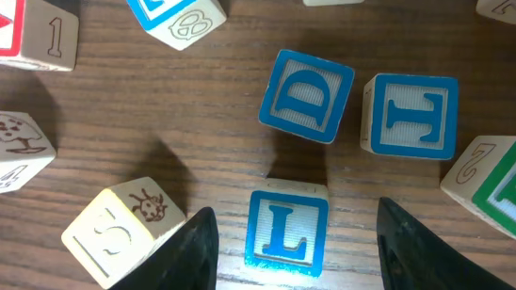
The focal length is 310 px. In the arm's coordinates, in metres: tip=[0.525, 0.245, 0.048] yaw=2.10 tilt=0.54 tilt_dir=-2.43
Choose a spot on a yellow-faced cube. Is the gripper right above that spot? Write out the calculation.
Yellow-faced cube: at (129, 219)
Spot straight below the gripper: (294, 217)
Error right in the image ≈ -0.067 m
Error up in the image ≈ -0.003 m
Image right, in the arm's axes = (cos(yaw), sin(yaw)) = (cos(2.10), sin(2.10)) = (-0.505, 0.863)
Image up, in the arm's axes = (-sin(yaw), cos(yaw)) = (-0.863, -0.505)
Move = error right · image right + error up · image up = -0.067 · (-0.505, 0.863) + (-0.003) · (-0.863, -0.505) = (0.036, -0.056) m
Goal = tip + move = (0.525, 0.245) + (0.036, -0.056) = (0.561, 0.189) m
Length of the move = √(0.036² + (-0.056)²) = 0.067 m
Lined up (within 0.02 m)? 0.067 ≥ 0.02, so no
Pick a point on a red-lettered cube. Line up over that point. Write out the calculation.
Red-lettered cube: at (33, 26)
Spot straight below the gripper: (294, 217)
Error right in the image ≈ -0.119 m
Error up in the image ≈ 0.080 m
Image right, in the arm's axes = (cos(yaw), sin(yaw)) = (cos(2.10), sin(2.10)) = (-0.505, 0.863)
Image up, in the arm's axes = (-sin(yaw), cos(yaw)) = (-0.863, -0.505)
Move = error right · image right + error up · image up = -0.119 · (-0.505, 0.863) + 0.080 · (-0.863, -0.505) = (-0.009, -0.143) m
Goal = tip + move = (0.525, 0.245) + (-0.009, -0.143) = (0.516, 0.102) m
Length of the move = √((-0.009)² + (-0.143)²) = 0.143 m
Lined up to begin with (within 0.02 m)? 0.143 ≥ 0.02, so no
